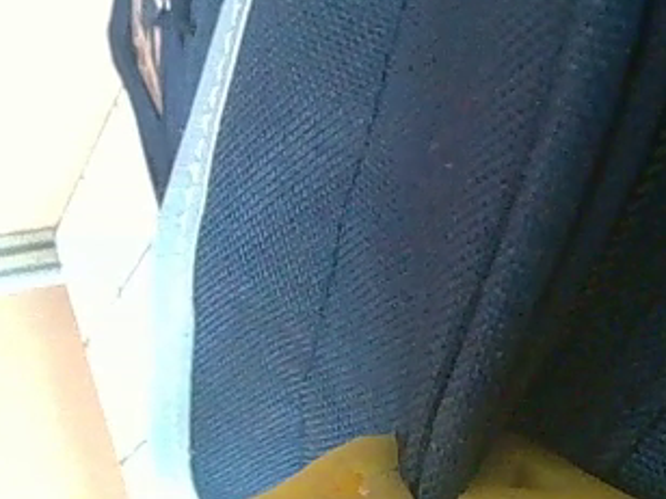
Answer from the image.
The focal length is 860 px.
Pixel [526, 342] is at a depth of 7.5 cm.
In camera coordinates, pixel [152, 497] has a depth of 65.0 cm.
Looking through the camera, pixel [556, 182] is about 6.7 cm away.
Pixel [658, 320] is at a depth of 7.2 cm.
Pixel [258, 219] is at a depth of 9.8 cm.
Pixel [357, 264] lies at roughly 8.8 cm from the camera.
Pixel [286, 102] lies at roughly 9.1 cm from the camera.
